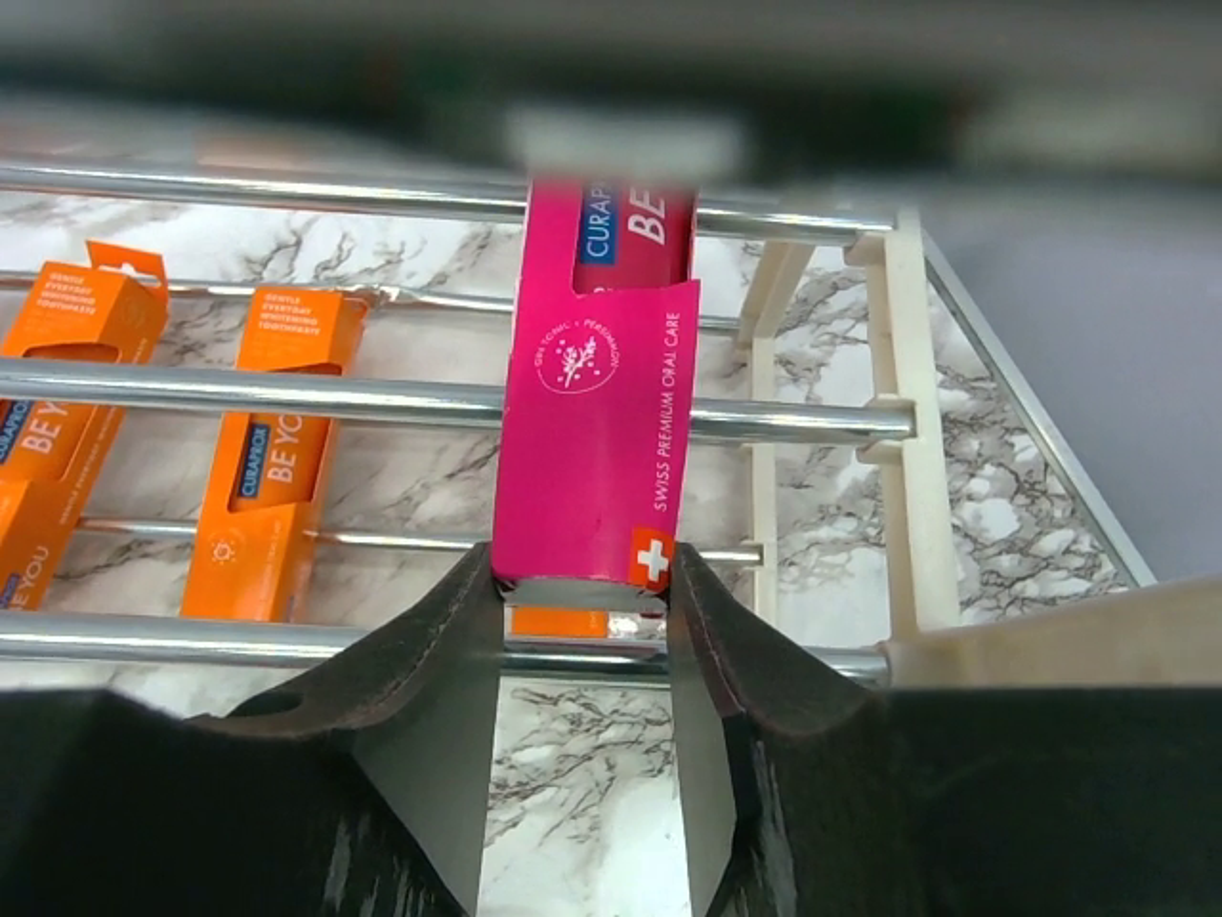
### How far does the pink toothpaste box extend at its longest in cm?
8.6 centimeters.

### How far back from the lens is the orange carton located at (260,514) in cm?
29.1 centimeters.

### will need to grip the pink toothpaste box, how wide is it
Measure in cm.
3.4 centimeters.

